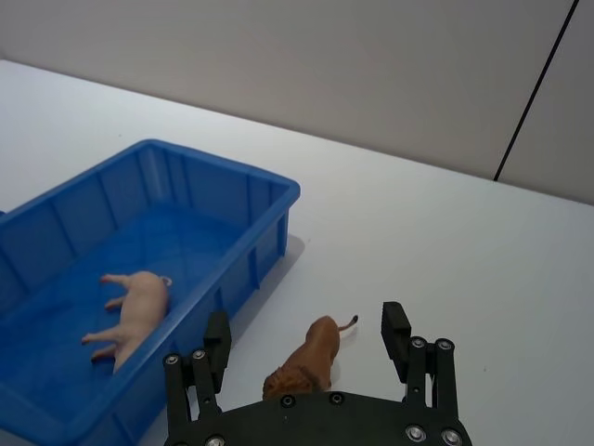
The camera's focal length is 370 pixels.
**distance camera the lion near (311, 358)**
0.213 m.

